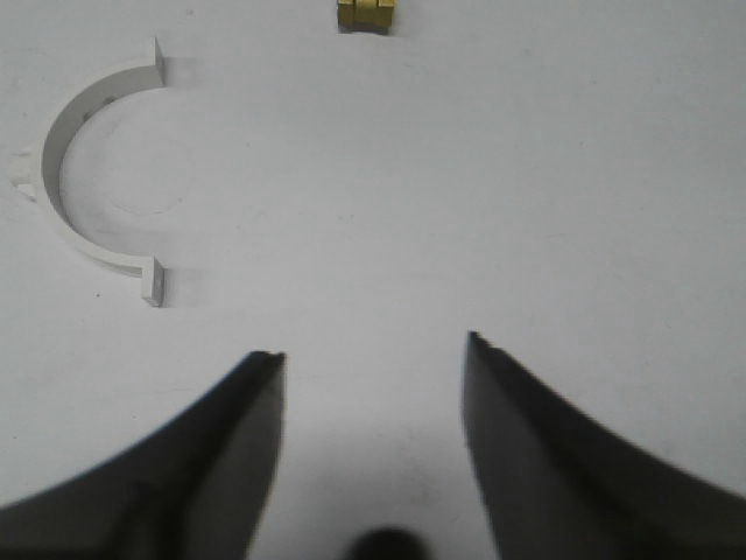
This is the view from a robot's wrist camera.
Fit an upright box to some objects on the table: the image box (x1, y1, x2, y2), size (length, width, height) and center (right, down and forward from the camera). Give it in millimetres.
- white semicircular plastic bracket: [9, 37, 164, 307]; [149, 75, 20]; [-149, -56, 303] mm

